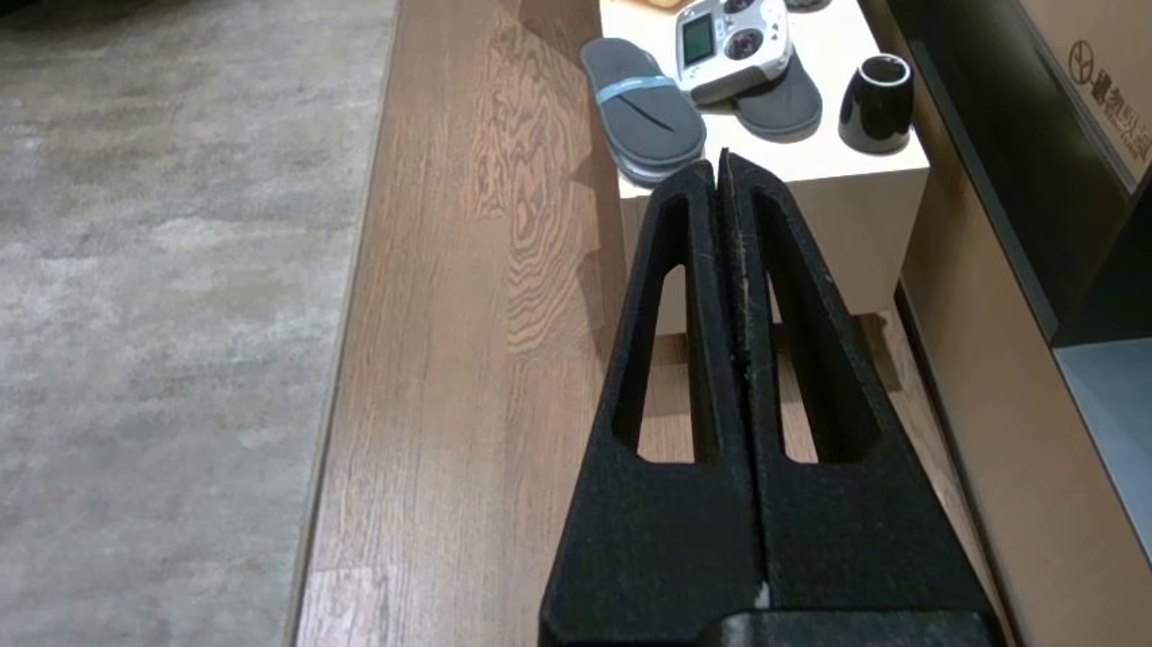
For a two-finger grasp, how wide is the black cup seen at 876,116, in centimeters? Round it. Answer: 9 cm.
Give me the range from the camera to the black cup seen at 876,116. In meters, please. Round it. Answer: 1.07 m.
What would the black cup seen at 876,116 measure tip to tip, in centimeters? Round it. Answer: 12 cm.
